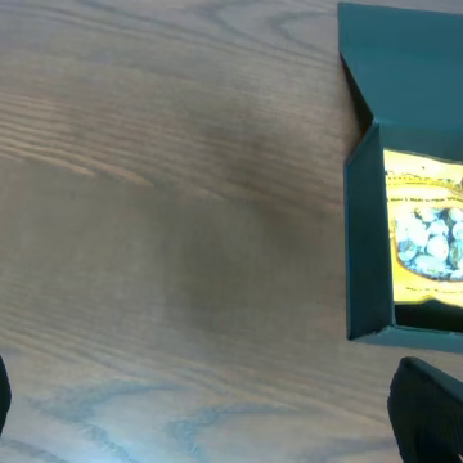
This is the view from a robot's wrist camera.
how far in front of the tool tip is the box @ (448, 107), along the approach
A rough figure will do.
Answer:
Close to 341 mm.
lateral offset of the box from the gripper fingers? A rough figure will do.
Answer:
For the box: 242 mm right.
My hand camera: how far up or down to the box from my aim? A rough figure will do.
Answer:
The box is 4 mm up.
